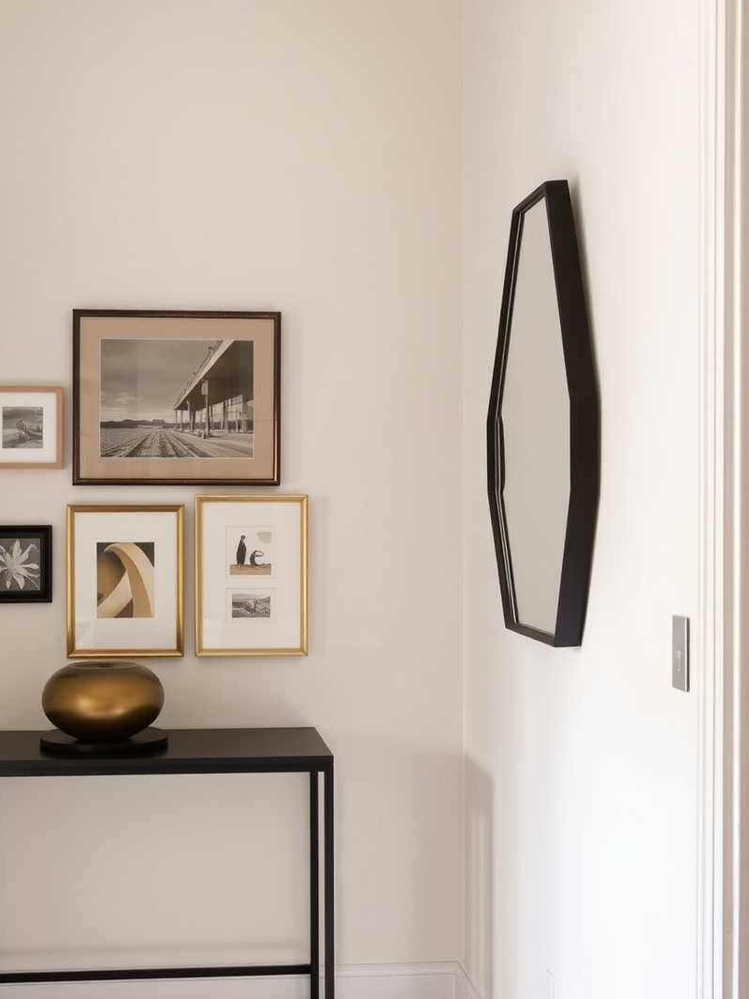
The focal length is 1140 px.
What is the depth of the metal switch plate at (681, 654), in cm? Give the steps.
Opposite edges: (681, 615), (680, 691)
Real size ≈ 10.8 cm
Size in the image = √((681 - 680)² + (691 - 615)²) = 76 px
Depth = focal length × real size / size in the image = 1140 × 10.8 / 76 = 162.0 cm
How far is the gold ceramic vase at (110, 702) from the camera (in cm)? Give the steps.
Opposite edges: (41, 701), (164, 701)
Real size ≈ 27.7 cm
Size in the image = 164 - 41 = 123 px
Depth = focal length × real size / size in the image = 1140 × 27.7 / 123 = 256.7 cm
